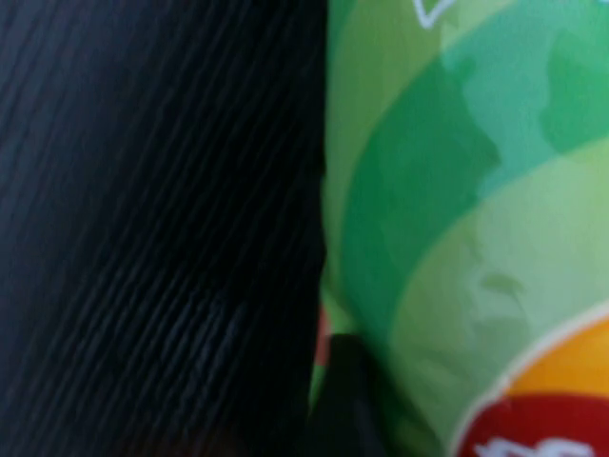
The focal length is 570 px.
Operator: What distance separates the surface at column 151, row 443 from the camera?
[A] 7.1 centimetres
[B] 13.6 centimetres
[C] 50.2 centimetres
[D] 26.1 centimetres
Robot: [B]
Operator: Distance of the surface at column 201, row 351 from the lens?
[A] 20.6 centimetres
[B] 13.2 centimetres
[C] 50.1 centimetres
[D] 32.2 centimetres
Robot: [B]
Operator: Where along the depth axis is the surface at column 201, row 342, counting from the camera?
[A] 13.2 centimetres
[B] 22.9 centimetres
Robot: [A]
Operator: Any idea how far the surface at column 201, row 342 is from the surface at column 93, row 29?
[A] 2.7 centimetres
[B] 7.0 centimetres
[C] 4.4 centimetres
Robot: [B]
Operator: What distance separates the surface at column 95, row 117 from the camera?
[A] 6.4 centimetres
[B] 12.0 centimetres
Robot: [B]
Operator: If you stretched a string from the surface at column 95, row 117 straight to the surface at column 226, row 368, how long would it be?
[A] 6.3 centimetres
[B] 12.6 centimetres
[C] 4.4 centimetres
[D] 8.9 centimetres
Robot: [A]
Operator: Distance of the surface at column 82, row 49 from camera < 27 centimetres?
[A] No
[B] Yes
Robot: [B]
